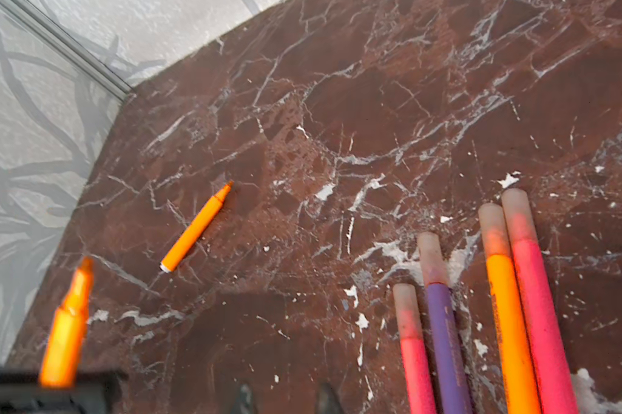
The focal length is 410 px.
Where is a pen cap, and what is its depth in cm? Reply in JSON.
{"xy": [517, 208], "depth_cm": 26.7}
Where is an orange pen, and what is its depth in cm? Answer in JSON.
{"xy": [214, 203], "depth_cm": 47.5}
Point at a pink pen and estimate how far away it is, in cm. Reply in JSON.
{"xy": [557, 397], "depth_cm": 20.8}
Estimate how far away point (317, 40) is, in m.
0.538
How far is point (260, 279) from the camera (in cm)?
39.0
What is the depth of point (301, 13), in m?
0.599
